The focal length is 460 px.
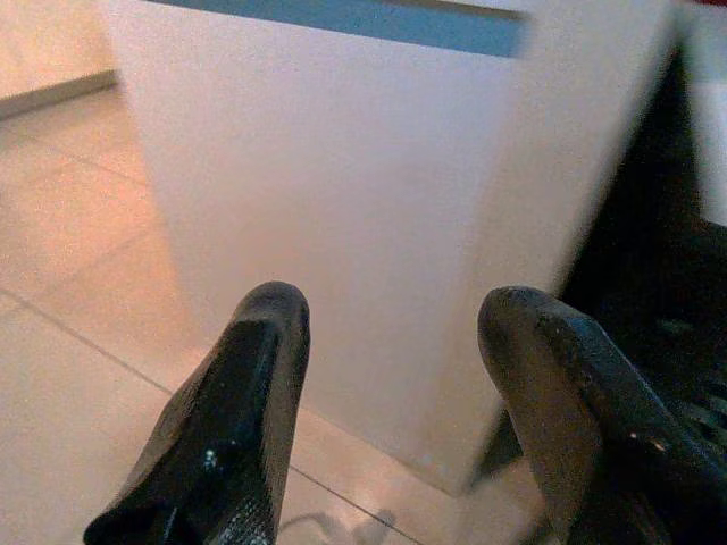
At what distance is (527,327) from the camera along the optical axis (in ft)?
0.271

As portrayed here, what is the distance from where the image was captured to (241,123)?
614 millimetres

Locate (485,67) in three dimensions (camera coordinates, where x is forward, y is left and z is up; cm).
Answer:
(41.1, -11.1, 17.8)

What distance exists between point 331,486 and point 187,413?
892 millimetres

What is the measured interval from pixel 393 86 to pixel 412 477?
719 millimetres

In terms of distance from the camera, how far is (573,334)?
2.93 inches

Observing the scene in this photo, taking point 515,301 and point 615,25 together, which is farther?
point 615,25

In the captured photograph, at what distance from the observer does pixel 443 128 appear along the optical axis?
469 millimetres

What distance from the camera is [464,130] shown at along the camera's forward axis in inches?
18.02

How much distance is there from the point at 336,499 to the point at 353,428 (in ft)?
0.448

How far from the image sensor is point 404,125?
19.28 inches

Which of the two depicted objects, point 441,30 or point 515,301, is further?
point 441,30

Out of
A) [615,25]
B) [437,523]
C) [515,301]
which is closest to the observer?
[515,301]

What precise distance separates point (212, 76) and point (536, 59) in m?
0.405

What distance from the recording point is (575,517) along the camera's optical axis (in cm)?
6.9

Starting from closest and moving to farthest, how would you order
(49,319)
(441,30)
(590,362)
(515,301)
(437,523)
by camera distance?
(590,362), (515,301), (441,30), (437,523), (49,319)

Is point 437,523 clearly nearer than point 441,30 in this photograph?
No

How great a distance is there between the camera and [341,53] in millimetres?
481

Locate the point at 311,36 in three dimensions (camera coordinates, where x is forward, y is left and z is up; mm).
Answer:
(487, 52, 243)

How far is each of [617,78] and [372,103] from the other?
0.769 feet

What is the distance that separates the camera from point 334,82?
505mm

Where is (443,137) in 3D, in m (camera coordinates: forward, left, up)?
(0.474, -0.085, 0.132)

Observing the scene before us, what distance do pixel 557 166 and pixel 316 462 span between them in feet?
2.357
